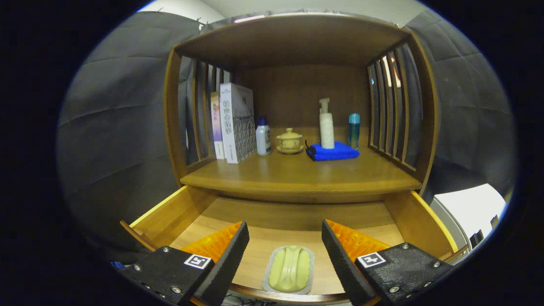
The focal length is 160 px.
**Question:** Out of point [171, 238] and point [279, 121], which is closer in?
**Answer:** Point [171, 238]

**Question:** In the actual world, point [385, 168] is how far from point [175, 146]?
**Answer:** 49.5 cm

**Question:** What depth would a depth sensor at the camera report for the desk at [299, 175]?
**Answer:** 32.2 cm

**Question:** Tell me the distance between the camera and point [300, 67].
**Answer:** 50.5 cm

**Question:** Check: point [341, 147] nearer than 84 cm to camera?
**Answer:** Yes

